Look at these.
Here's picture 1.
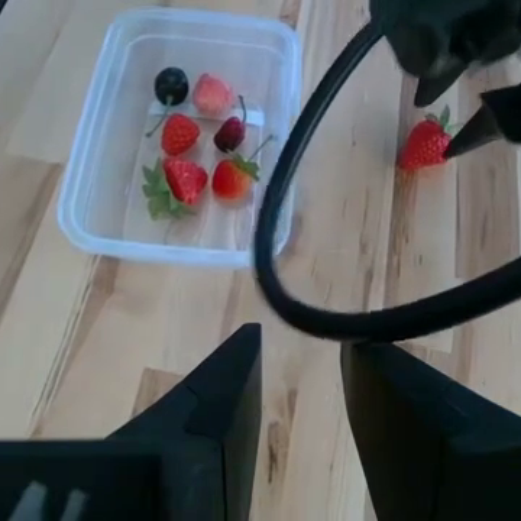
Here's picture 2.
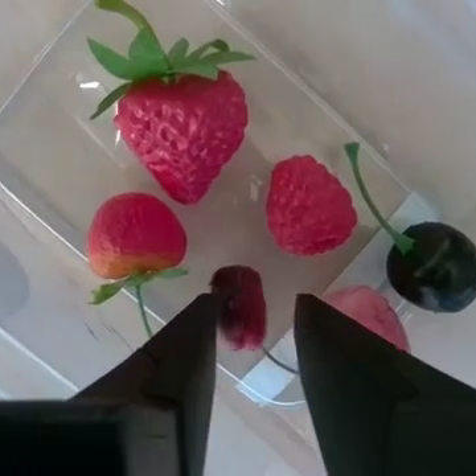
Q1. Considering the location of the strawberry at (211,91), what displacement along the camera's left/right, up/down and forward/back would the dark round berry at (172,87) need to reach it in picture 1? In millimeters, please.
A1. 27 right, then 4 down, then 1 back

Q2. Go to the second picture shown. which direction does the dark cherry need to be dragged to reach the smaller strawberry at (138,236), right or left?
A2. left

